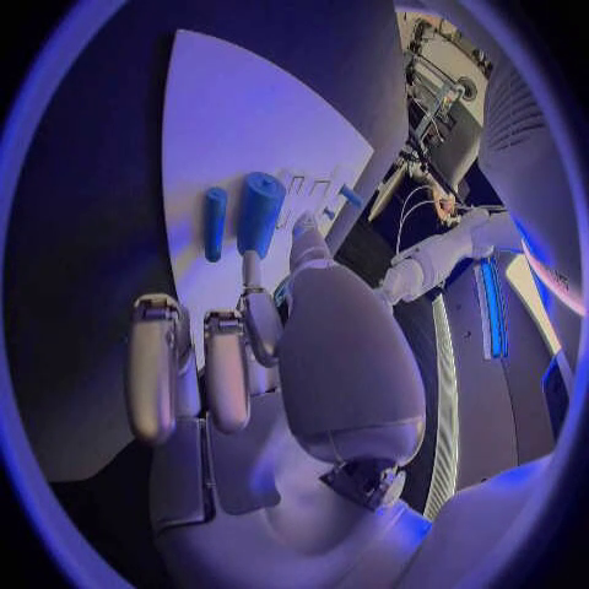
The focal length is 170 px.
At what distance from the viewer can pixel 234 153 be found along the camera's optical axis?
0.094 metres

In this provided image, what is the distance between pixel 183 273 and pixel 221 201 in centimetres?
6.2

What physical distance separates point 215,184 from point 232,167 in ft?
0.051

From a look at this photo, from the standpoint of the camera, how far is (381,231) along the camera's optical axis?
84.67 inches

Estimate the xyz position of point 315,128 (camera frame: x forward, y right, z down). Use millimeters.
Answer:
(130, 26, -130)

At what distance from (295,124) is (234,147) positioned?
0.192 ft

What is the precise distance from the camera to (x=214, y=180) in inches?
3.75

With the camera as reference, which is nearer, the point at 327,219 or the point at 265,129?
the point at 265,129

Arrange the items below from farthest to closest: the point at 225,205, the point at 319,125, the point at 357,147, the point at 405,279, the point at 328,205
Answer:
1. the point at 405,279
2. the point at 328,205
3. the point at 357,147
4. the point at 319,125
5. the point at 225,205

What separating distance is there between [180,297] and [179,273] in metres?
0.027

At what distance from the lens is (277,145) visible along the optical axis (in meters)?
0.115

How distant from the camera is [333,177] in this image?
0.224 meters

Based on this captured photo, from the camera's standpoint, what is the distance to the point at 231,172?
0.101 metres

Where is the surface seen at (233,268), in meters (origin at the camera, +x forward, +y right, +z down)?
(0.183, -0.064, -0.023)

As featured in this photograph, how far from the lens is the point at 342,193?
26.9 cm

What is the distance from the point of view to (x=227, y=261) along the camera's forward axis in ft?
0.547

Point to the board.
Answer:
[234, 111]

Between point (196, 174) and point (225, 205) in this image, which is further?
point (225, 205)
